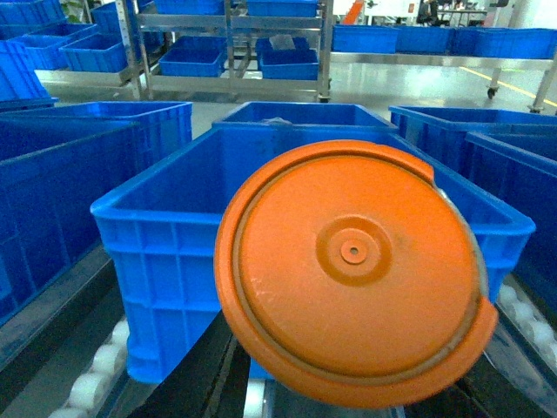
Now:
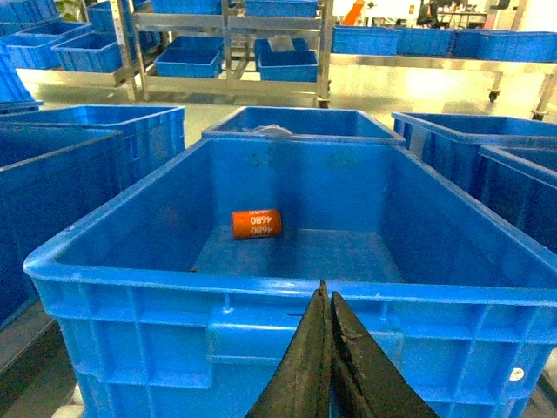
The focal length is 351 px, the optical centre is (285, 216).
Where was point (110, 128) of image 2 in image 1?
[128, 120]
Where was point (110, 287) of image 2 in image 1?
[157, 226]
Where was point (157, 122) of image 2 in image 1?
[168, 116]
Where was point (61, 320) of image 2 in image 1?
[116, 256]
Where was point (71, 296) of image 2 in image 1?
[126, 236]
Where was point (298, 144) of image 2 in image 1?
[300, 132]
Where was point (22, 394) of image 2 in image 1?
[68, 338]
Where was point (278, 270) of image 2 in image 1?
hidden
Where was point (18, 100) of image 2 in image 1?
[36, 97]
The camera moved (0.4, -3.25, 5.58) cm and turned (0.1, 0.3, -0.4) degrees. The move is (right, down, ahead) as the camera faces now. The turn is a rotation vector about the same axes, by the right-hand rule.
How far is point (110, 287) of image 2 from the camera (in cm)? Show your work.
In image 1: (157, 226)
Lens distortion: small
Corrected for the turn = (157, 226) rotated by (-0.1, -0.3, 0.4) degrees = (155, 226)
Parallax in y = 226 − 287 = -61 px
Pixels from centre = 226 − 216 = 10 px
Depth = (focal length × move down − pixels from centre × move ahead) ÷ parallax = (351 × (-3.25) − 10 × 5.58) ÷ (-61) = (-1140.75 − 55.8) ÷ (-61) = -1196.55 ÷ (-61) = 19.6 cm
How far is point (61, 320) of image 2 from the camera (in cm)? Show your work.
In image 1: (116, 256)
Lens distortion: small
Corrected for the turn = (116, 256) rotated by (-0.1, -0.3, 0.4) degrees = (113, 256)
Parallax in y = 256 − 320 = -64 px
Pixels from centre = 256 − 216 = 40 px
Depth = (focal length × move down − pixels from centre × move ahead) ÷ parallax = (351 × (-3.25) − 40 × 5.58) ÷ (-64) = (-1140.75 − 223.2) ÷ (-64) = -1363.95 ÷ (-64) = 21.3 cm
